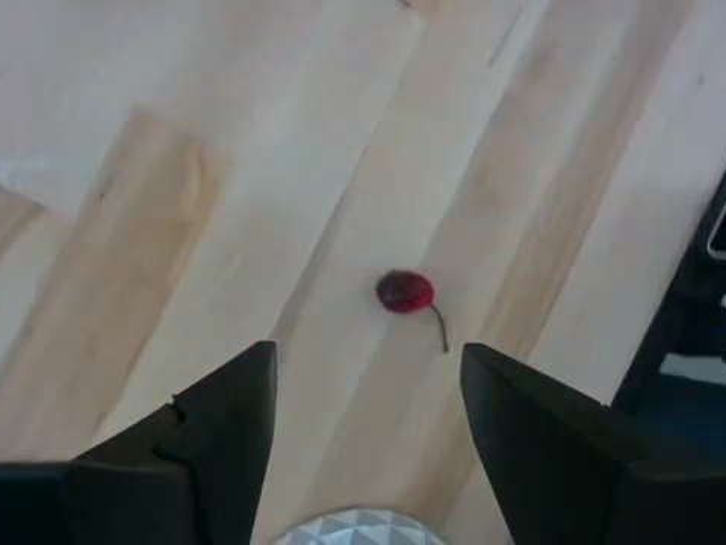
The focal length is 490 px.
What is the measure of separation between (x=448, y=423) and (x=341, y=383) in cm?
6.0

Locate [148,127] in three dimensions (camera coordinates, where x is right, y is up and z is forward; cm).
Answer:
(-8.0, 5.4, 17.7)

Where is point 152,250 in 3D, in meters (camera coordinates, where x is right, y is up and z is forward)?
(-0.081, 0.008, 0.183)

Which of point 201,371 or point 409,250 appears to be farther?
point 409,250

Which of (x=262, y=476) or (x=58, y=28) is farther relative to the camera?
(x=58, y=28)

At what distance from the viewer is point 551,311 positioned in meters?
0.251

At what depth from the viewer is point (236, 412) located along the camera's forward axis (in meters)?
0.071

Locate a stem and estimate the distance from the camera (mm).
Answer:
(443, 330), 231 mm

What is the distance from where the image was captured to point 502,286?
0.239m

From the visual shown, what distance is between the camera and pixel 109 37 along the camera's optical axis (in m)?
0.169

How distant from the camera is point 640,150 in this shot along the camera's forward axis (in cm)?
25.9

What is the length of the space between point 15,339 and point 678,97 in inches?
12.79

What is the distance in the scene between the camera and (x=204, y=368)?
19.5 cm

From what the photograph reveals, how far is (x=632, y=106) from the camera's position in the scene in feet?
0.833

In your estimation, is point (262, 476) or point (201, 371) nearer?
point (262, 476)

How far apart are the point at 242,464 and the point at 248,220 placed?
0.133 meters

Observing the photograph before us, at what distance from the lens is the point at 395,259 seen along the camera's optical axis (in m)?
0.219

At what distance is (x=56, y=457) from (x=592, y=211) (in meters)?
0.264
